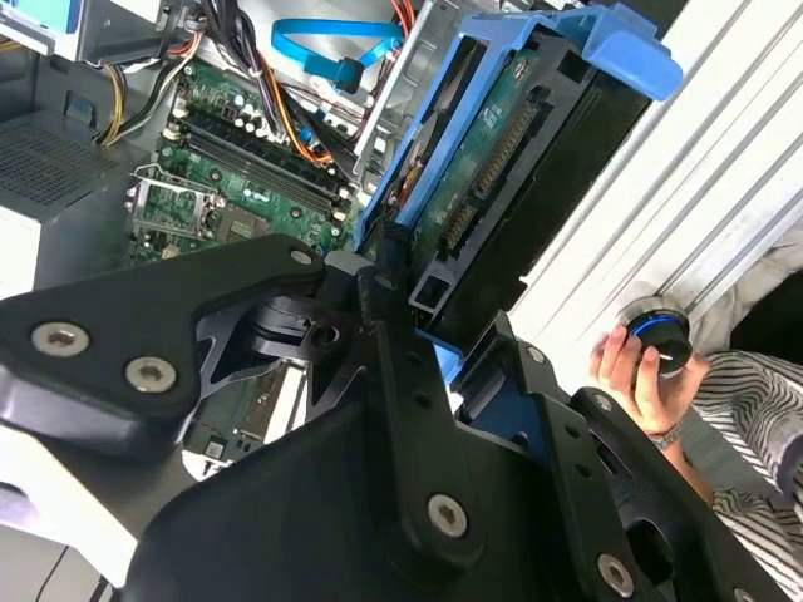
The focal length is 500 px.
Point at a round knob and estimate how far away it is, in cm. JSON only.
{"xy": [656, 320], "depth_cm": 48.5}
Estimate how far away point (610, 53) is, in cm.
9.3
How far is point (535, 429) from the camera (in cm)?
9.5
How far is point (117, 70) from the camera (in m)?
0.363
